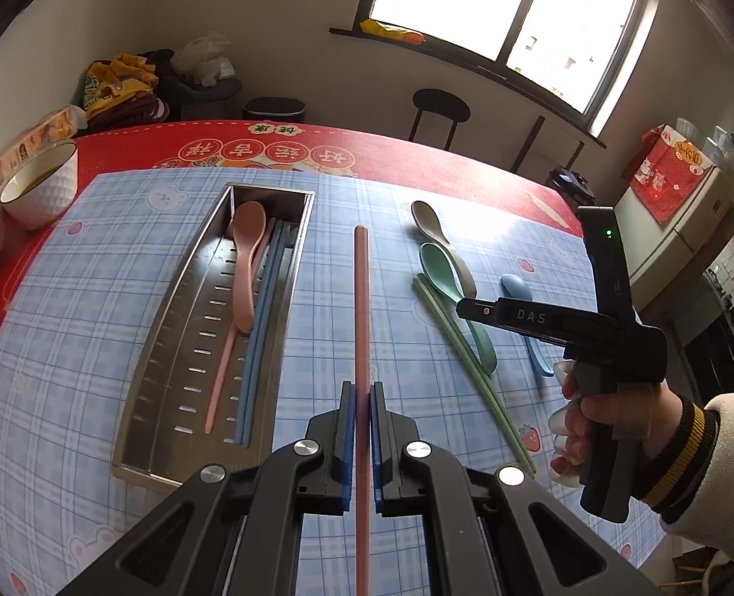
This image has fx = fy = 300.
- From this vantage point, how far off is the point at 521,173?
A. 1.382 m
B. 2.816 m
- A
- Checking: how far is the point at 417,421 from my camera right now?
A. 0.353 m
B. 0.215 m
C. 0.131 m
- B
- At what distance from the camera does the point at 437,168 appear?
A. 1.051 m
B. 0.733 m
C. 0.511 m
D. 1.508 m
- C
- please estimate depth for the point at 179,101
A. 1.117 m
B. 0.675 m
- B
